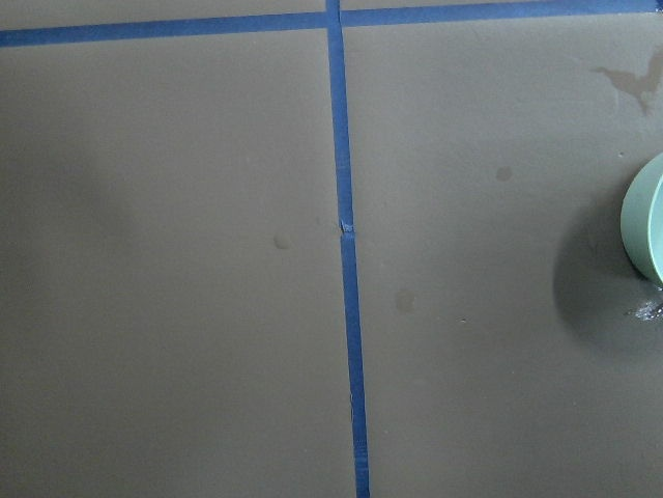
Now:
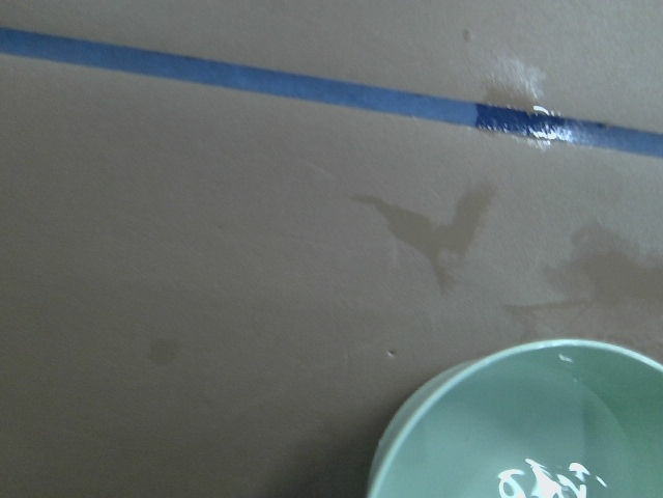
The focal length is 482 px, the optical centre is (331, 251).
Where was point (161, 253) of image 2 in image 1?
[492, 122]
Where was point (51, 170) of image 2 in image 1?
[427, 87]
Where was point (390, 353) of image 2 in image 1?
[619, 154]
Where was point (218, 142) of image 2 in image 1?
[512, 52]
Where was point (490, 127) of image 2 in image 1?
out of view
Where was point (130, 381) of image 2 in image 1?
[488, 192]
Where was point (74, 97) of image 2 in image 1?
[430, 42]
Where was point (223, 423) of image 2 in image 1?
[538, 206]
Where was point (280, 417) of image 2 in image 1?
[567, 198]
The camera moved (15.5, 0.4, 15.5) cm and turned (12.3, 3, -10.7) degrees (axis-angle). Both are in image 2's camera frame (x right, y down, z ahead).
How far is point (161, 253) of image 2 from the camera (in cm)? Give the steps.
In image 1: (492, 122)
Lens distortion: small
Without the rotation = (492, 122) rotated by (-12.3, -3, 10.7) degrees = (471, 257)
Shift in x = 471 − 161 = 310 px
Pixels from centre = 471 − 331 = 140 px
Depth = (focal length × move right − pixels from centre × move ahead) / shift = (482 × 15.5 − 140 × 15.5) / 310 = (7471 − 2170) / 310 = 5301 / 310 = 17.1 cm
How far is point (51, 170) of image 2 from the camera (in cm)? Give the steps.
In image 1: (427, 87)
Lens distortion: small
Without the rotation = (427, 87) rotated by (-12.3, -3, 10.7) degrees = (415, 214)
Shift in x = 415 − 51 = 364 px
Pixels from centre = 415 − 331 = 84 px
Depth = (focal length × move right − pixels from centre × move ahead) / shift = (482 × 15.5 − 84 × 15.5) / 364 = (7471 − 1302) / 364 = 6169 / 364 = 16.9 cm
